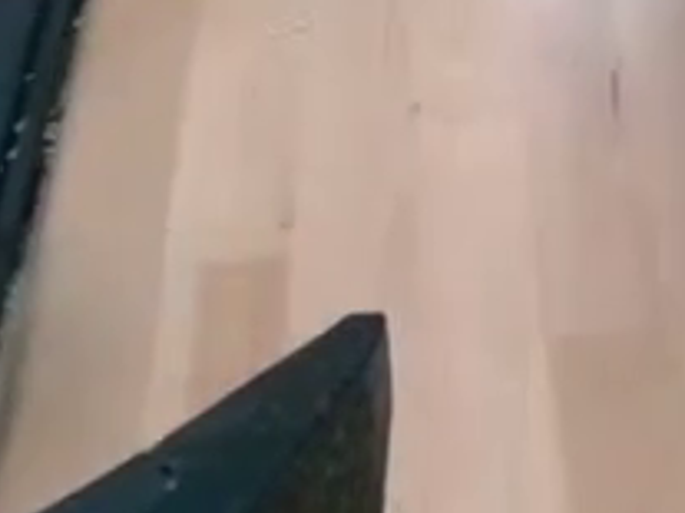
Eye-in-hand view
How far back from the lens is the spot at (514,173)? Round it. 43 cm
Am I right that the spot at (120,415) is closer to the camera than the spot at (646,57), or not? Yes
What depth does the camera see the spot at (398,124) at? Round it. 45 cm
